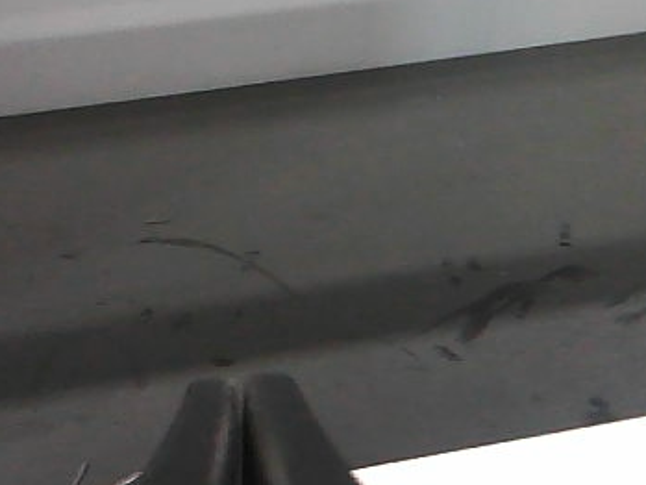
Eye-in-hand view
So how far away from us is the spot at pixel (37, 223) in this picture?
Answer:
Approximately 70.5 cm.
So how far away from us is the spot at pixel (422, 472) in this picture?
Answer:
Approximately 39.4 cm.
So how far away from us is the spot at pixel (432, 130) in this picture?
Answer:
Approximately 86.9 cm.
So how far away from us is the spot at pixel (374, 247) in this picture?
Answer:
Approximately 63.7 cm.
So how far away from us is the spot at pixel (574, 400) in this picture?
Answer:
Approximately 46.6 cm.
So how far away from us is the spot at pixel (554, 258) in this picture?
Answer:
Approximately 61.0 cm.
